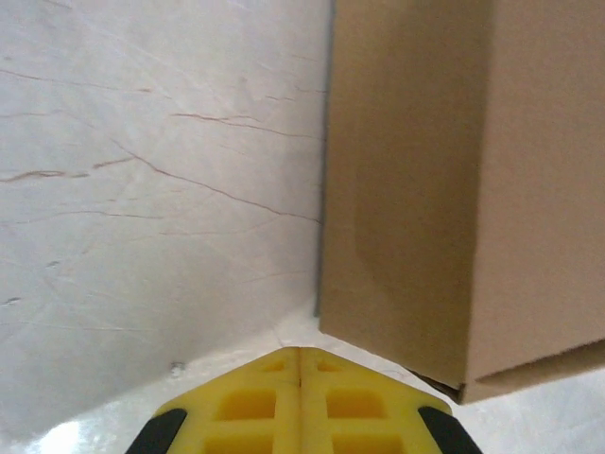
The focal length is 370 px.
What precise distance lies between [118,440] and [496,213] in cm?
11.5

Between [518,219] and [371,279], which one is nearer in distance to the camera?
[518,219]

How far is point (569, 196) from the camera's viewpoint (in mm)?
93

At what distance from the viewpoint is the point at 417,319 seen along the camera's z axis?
0.094 metres

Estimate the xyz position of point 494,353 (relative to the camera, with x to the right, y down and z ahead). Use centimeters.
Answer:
(4.7, 3.0, 8.8)

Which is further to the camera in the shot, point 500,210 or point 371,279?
point 371,279

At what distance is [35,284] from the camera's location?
0.292 feet

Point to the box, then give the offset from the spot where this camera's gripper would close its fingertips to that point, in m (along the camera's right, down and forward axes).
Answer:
(444, 180), offset (0.033, -0.046, -0.007)

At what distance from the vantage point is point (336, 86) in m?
0.114

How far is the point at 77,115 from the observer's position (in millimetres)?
89

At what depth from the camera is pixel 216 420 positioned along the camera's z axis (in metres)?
0.062

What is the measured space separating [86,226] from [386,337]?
8.4 cm

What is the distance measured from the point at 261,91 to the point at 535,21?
69mm

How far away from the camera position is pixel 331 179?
117 mm

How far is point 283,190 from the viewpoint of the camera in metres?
0.116

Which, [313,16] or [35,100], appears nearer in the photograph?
[35,100]

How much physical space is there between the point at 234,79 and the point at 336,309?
7.6 centimetres

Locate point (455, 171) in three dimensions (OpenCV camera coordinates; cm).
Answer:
(3.6, -1.3, 8.4)
